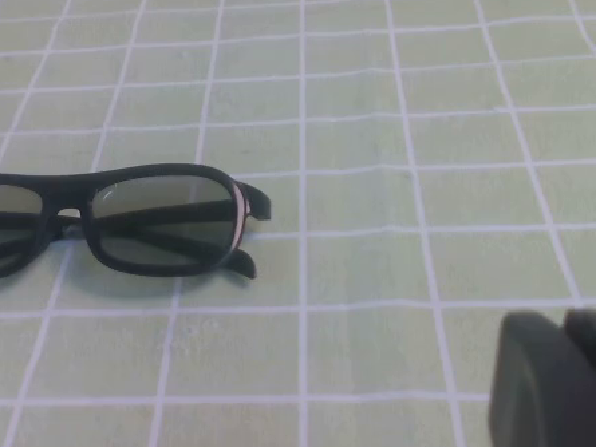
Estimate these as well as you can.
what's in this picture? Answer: A pair of dark-framed glasses lies on a pale green surface with a grid of light lines, with a dark gripper part at the lower right.
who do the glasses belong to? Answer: Can't tell who owns the glasses from the photo.
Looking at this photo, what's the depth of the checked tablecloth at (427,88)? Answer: 41.6 centimetres
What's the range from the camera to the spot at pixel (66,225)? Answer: 34.9 centimetres
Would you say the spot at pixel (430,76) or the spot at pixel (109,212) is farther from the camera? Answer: the spot at pixel (430,76)
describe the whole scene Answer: The view looks down at a pale greenish surface covered in a grid of light lines. Black-framed glasses with dark lenses rest at the left, partly cut off by the image edge. A blurry dark part, likely the gripper, shows in the bottom right corner, and the rest of the surface is empty.
